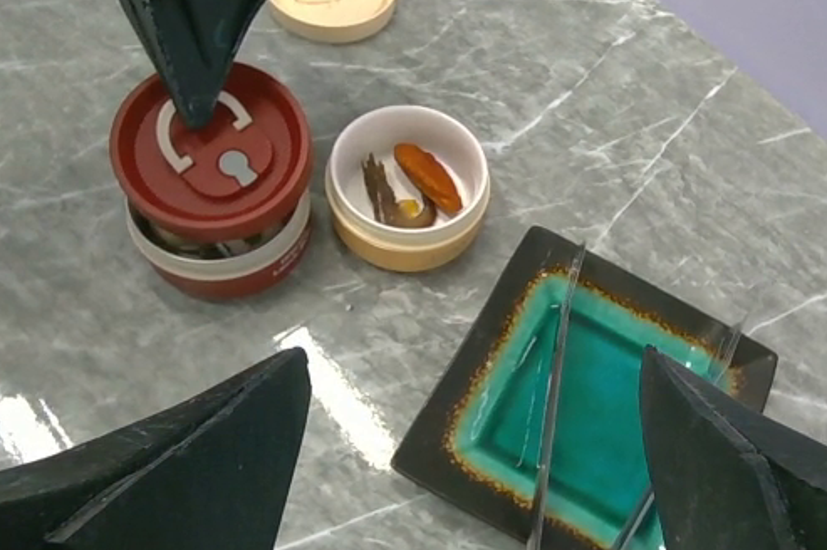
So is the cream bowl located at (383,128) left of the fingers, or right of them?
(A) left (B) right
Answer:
(A) left
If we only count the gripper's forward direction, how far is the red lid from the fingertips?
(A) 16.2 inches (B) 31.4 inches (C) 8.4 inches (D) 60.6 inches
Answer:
(C) 8.4 inches
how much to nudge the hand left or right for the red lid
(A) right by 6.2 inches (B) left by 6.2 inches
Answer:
(B) left by 6.2 inches
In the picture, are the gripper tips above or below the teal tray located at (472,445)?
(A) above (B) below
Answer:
(A) above
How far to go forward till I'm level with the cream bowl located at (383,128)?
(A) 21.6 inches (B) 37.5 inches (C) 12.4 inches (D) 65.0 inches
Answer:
(C) 12.4 inches
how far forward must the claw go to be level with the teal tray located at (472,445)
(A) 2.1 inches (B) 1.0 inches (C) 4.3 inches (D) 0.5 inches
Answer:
(C) 4.3 inches
